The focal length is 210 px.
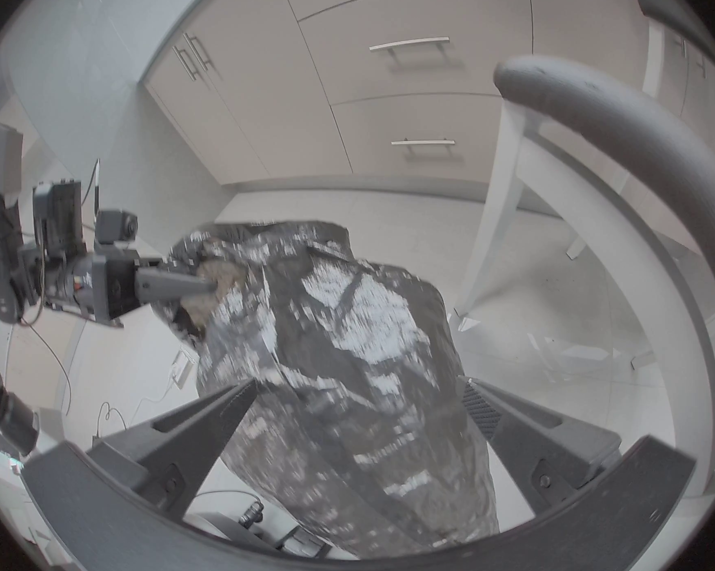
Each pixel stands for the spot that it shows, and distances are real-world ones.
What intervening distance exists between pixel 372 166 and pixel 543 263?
533mm

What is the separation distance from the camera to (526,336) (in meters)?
0.379

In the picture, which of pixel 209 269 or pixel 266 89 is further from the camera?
pixel 266 89

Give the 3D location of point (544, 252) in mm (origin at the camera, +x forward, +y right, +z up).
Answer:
(446, 492, 83)

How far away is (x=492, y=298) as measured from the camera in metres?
0.439

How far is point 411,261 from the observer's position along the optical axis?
0.542 metres

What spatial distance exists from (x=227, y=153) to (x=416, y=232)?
0.803 meters

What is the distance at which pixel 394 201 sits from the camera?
0.665m

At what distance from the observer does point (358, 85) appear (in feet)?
1.189

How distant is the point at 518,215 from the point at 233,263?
0.703 metres

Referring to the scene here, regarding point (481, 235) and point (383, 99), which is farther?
point (383, 99)

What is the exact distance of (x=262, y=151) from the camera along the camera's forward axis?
64.0cm

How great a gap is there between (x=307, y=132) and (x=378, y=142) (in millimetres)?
216

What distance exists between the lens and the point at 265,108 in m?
0.473

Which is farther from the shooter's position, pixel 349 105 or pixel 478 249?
pixel 349 105

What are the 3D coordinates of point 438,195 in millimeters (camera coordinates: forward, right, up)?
(627, 262, 287)

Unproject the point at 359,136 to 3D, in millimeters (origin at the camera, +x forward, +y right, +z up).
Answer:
(489, 8, 392)

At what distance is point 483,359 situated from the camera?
1.272 ft

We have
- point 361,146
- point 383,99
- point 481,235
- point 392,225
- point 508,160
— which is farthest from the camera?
point 392,225

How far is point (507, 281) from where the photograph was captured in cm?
44.5

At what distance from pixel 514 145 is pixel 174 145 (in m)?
1.178

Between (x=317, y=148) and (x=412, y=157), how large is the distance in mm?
286

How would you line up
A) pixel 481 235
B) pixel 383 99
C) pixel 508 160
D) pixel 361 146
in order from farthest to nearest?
pixel 361 146
pixel 383 99
pixel 481 235
pixel 508 160
